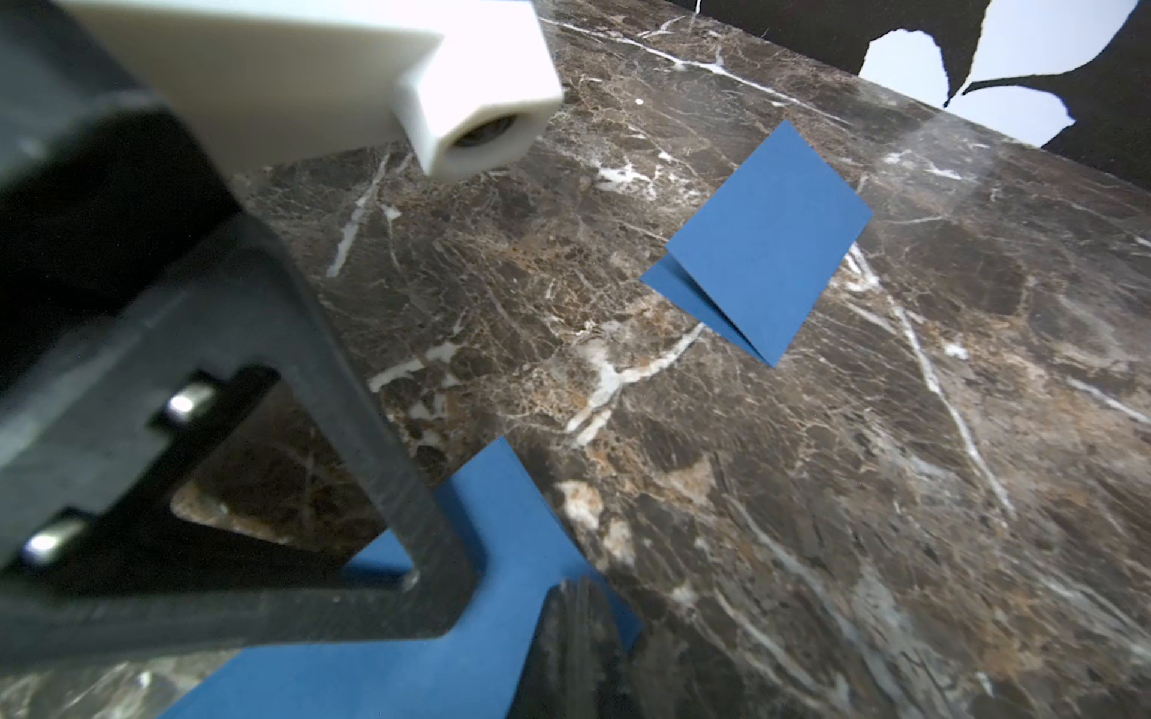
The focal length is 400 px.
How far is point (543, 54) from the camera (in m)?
0.074
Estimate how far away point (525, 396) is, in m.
0.134
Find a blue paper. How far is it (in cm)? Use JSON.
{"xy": [745, 271], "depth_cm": 15.5}
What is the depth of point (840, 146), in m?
0.245
